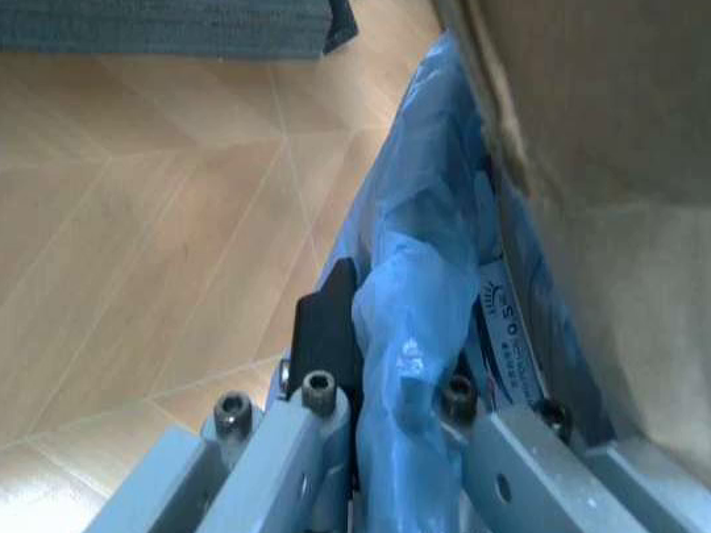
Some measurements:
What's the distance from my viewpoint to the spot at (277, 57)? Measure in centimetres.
The spot at (277, 57) sits about 107 centimetres away.
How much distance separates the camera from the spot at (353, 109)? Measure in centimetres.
The depth is 112 centimetres.
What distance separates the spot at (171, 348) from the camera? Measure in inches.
About 30 inches from the camera.
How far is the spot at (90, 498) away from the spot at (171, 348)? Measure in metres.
Approximately 0.22 metres.
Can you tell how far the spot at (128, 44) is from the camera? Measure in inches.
It's about 35 inches away.
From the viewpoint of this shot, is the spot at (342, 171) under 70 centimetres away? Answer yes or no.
no
